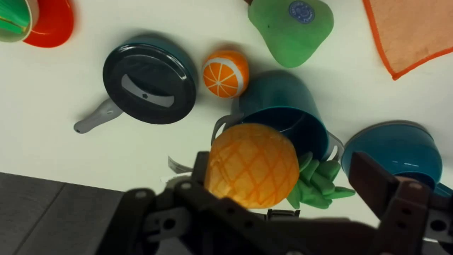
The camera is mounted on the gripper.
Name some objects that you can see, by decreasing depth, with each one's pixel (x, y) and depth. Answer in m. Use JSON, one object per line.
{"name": "teal toy pot", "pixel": [406, 148], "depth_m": 0.335}
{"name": "red plate", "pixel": [54, 26], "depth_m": 0.292}
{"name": "toy orange slice", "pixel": [226, 74], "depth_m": 0.288}
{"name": "orange cloth", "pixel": [407, 34], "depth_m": 0.281}
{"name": "teal toy pot", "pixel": [279, 100], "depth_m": 0.274}
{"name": "green toy pear", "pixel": [292, 30], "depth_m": 0.239}
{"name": "toy pineapple", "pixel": [254, 165], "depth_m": 0.229}

